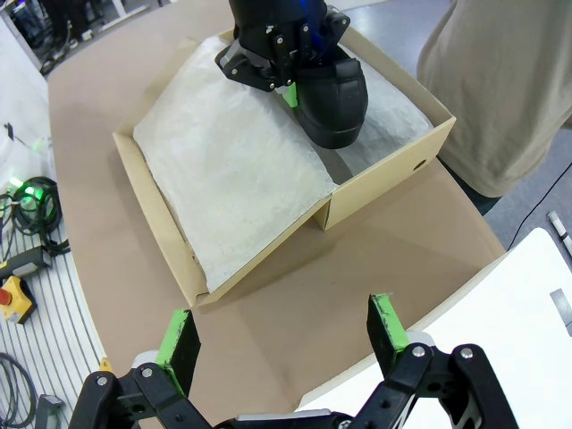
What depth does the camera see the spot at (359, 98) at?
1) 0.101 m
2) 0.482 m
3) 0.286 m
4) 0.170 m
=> 3)
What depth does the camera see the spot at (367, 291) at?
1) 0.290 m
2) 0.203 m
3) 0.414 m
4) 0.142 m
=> 3)
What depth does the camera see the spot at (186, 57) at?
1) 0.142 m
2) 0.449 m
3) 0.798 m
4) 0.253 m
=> 2)
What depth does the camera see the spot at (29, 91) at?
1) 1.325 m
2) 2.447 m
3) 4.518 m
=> 1)
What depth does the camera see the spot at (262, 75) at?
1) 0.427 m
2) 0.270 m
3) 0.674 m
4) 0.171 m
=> 2)
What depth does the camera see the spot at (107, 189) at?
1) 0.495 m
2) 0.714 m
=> 1)
